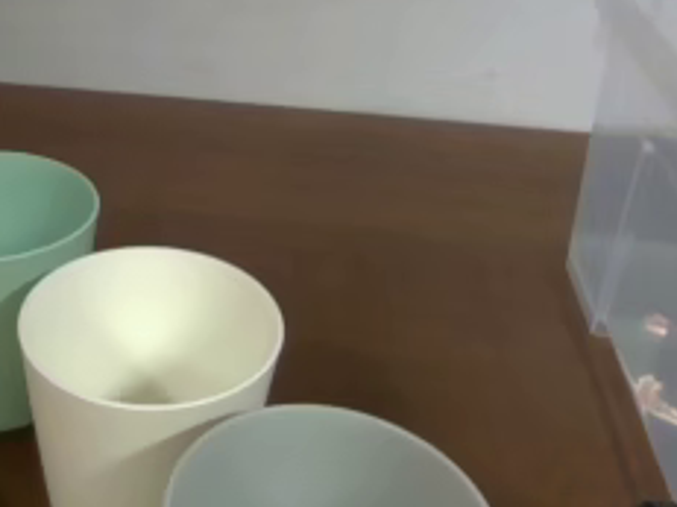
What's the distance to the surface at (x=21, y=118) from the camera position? roughly 56.2 centimetres
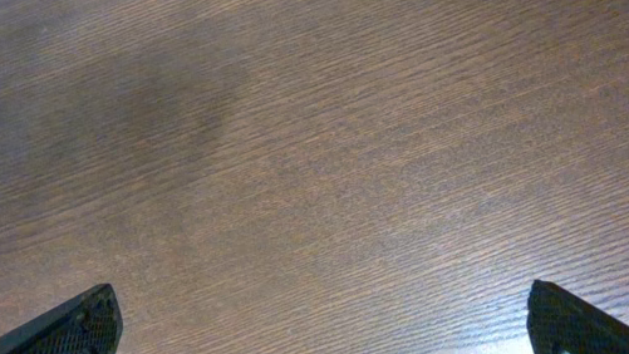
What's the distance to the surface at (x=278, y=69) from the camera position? roughly 27.1 centimetres
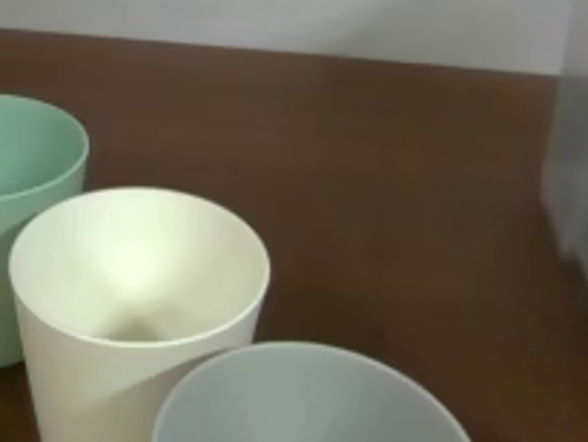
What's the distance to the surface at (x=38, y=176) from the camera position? roughly 35.8 centimetres
